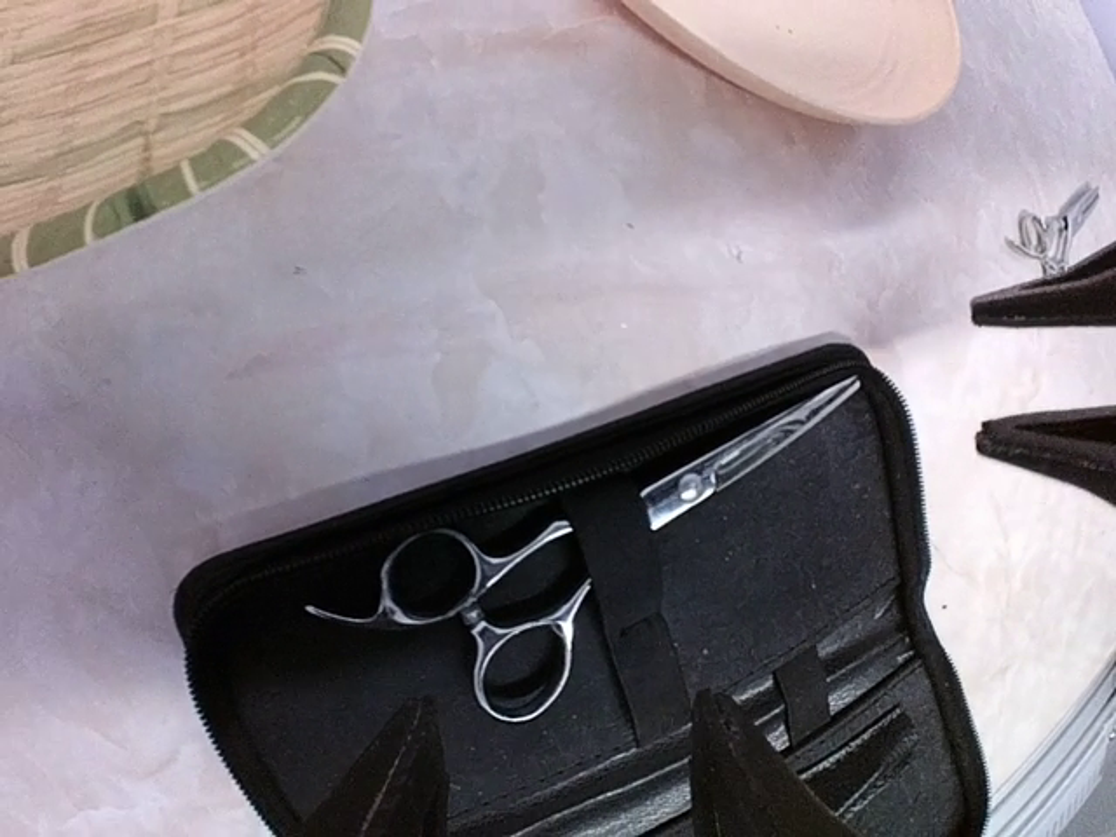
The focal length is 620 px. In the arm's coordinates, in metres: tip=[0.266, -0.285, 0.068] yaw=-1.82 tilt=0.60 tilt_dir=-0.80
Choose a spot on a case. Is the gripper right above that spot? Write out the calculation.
Case: at (773, 600)
Going straight down, the gripper lands at: (494, 639)
Error right in the picture ≈ 0.085 m
Error up in the picture ≈ -0.001 m
Picture right, in the arm's axes = (cos(yaw), sin(yaw)) = (cos(-1.82), sin(-1.82)) = (-0.247, -0.969)
Picture up, in the arm's axes = (-sin(yaw), cos(yaw)) = (0.969, -0.247)
Move = error right × picture right + error up × picture up = 0.085 × (-0.247, -0.969) + (-0.001) × (0.969, -0.247) = (-0.022, -0.082) m
Goal = tip + move = (0.266, -0.285) + (-0.022, -0.082) = (0.244, -0.367) m
Length of the move = √((-0.022)² + (-0.082)²) = 0.085 m
Lined up (within 0.02 m)? 0.085 ≥ 0.02, so no
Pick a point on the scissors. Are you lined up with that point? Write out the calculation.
Scissors: at (734, 461)
Going straight down, the gripper lands at: (494, 639)
Error right in the picture ≈ 0.068 m
Error up in the picture ≈ 0.041 m
Picture right, in the arm's axes = (cos(yaw), sin(yaw)) = (cos(-1.82), sin(-1.82)) = (-0.247, -0.969)
Picture up, in the arm's axes = (-sin(yaw), cos(yaw)) = (0.969, -0.247)
Move = error right × picture right + error up × picture up = 0.068 × (-0.247, -0.969) + 0.041 × (0.969, -0.247) = (0.023, -0.076) m
Goal = tip + move = (0.266, -0.285) + (0.023, -0.076) = (0.289, -0.361) m
Length of the move = √(0.023² + (-0.076)²) = 0.079 m
Lined up (within 0.02 m)? 0.079 ≥ 0.02, so no
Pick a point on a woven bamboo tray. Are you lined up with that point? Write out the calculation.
Woven bamboo tray: at (136, 103)
Going straight down, the gripper lands at: (494, 639)
Error right in the picture ≈ -0.093 m
Error up in the picture ≈ 0.133 m
Picture right, in the arm's axes = (cos(yaw), sin(yaw)) = (cos(-1.82), sin(-1.82)) = (-0.247, -0.969)
Picture up, in the arm's axes = (-sin(yaw), cos(yaw)) = (0.969, -0.247)
Move = error right × picture right + error up × picture up = -0.093 × (-0.247, -0.969) + 0.133 × (0.969, -0.247) = (0.152, 0.057) m
Goal = tip + move = (0.266, -0.285) + (0.152, 0.057) = (0.418, -0.228) m
Length of the move = √(0.152² + 0.057²) = 0.162 m
Lined up (within 0.02 m)? 0.162 ≥ 0.02, so no
